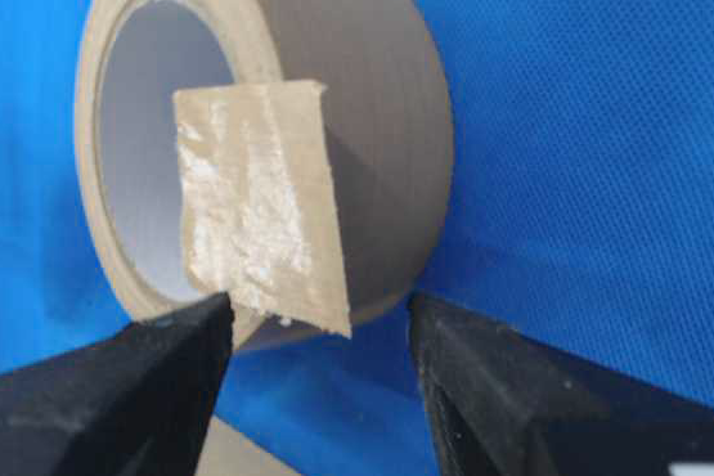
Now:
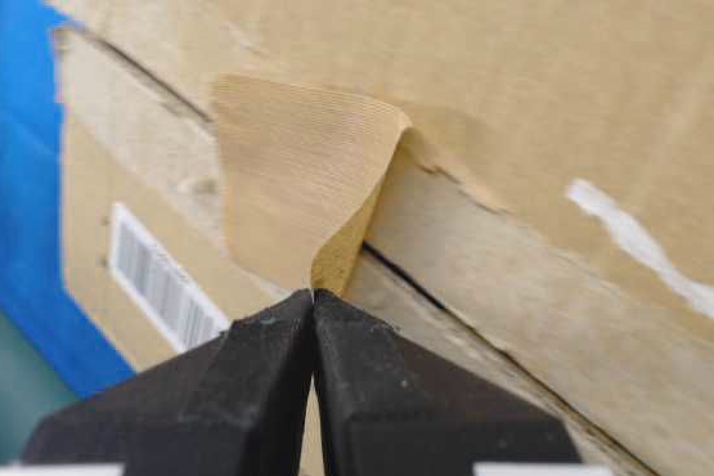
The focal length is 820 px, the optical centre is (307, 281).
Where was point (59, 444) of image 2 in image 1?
on the gripper
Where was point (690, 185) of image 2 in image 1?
out of view
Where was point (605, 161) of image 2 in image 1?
out of view
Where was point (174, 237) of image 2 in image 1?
out of view
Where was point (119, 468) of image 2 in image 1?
on the gripper
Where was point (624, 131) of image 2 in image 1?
out of view
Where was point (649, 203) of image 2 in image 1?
out of view
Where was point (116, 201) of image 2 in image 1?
out of view
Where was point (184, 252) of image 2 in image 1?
out of view
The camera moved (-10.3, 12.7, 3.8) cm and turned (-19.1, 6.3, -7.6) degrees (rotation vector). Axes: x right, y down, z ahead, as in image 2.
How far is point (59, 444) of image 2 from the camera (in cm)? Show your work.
Match in image 1: it moves with the camera, so can't triangulate
Estimated depth ~ 6.9 cm
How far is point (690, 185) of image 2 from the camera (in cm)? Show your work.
Match in image 1: out of view, so can't triangulate
Estimated depth ~ 11.0 cm
